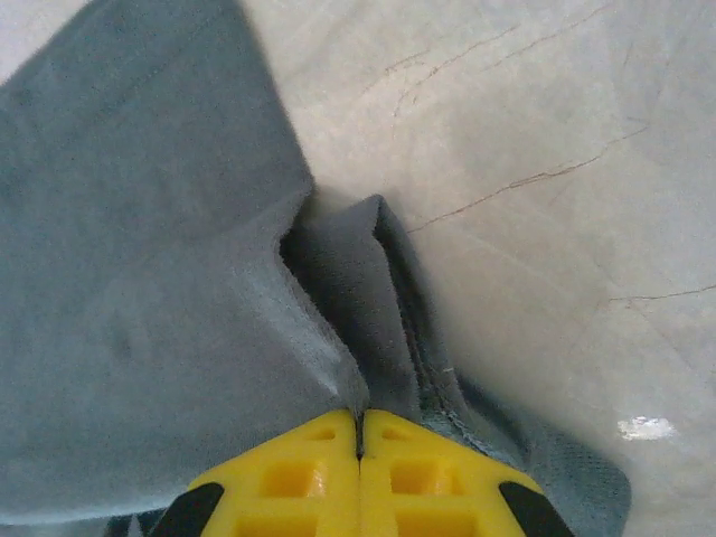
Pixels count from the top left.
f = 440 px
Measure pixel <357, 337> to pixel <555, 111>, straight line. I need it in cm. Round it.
7 cm
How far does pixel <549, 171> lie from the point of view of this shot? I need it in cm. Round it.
10 cm
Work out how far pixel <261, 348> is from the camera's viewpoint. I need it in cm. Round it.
13 cm
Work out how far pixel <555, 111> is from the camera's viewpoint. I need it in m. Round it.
0.09 m
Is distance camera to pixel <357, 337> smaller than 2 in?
No
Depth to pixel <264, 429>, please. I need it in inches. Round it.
5 in
